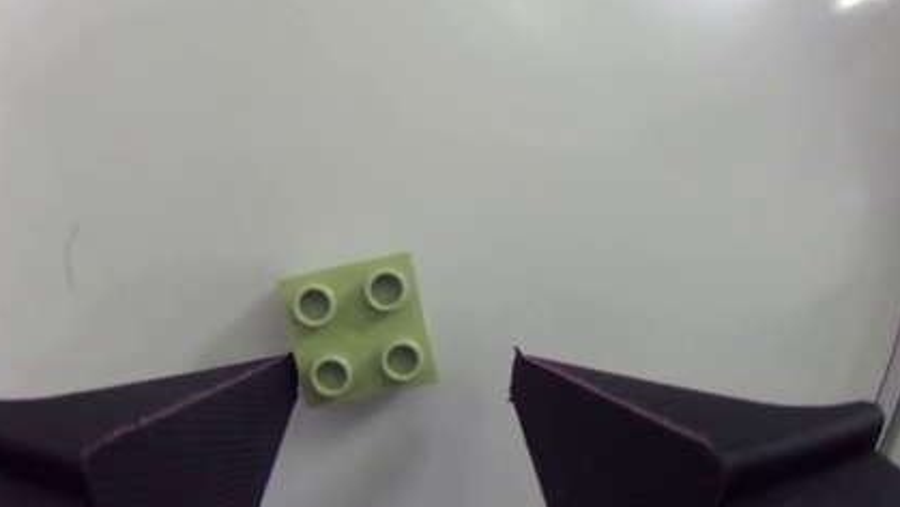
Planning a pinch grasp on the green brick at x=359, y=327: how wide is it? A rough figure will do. Just about 3 cm.
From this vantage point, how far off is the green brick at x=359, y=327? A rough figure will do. I'd estimate 11 cm.
